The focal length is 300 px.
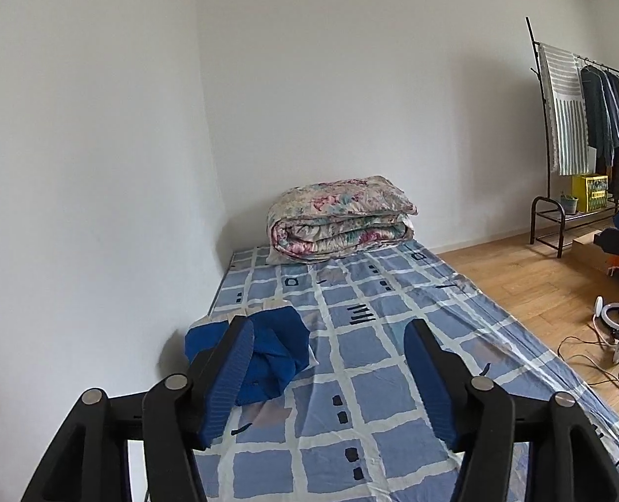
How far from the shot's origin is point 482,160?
1937 mm

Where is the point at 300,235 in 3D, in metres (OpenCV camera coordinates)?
(-0.045, -0.076, 1.455)

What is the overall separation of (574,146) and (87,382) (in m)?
2.844

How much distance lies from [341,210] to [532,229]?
166.6cm

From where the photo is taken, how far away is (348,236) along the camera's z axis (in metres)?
1.506

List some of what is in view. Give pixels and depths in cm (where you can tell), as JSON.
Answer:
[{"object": "clothes rack", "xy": [586, 132]}, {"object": "bed", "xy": [374, 427], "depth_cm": 57.9}, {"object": "folded floral quilt", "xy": [340, 221], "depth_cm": 146.3}, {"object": "crumpled blue garment", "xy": [276, 358], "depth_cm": 72.4}]

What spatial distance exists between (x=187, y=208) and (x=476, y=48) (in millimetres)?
2248

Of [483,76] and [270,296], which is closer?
[270,296]

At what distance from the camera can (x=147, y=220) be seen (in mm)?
798

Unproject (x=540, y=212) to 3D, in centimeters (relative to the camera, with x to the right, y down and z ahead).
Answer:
(181.5, -30.2, 186.0)

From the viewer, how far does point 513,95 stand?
1.769 m

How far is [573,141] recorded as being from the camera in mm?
1509

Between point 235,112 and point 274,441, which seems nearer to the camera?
point 274,441

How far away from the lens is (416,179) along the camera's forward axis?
6.350 ft

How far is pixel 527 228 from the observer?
2159 millimetres

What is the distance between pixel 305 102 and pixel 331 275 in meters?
1.087

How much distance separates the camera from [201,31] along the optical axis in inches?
57.64

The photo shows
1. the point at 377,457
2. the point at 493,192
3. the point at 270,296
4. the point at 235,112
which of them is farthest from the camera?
the point at 493,192
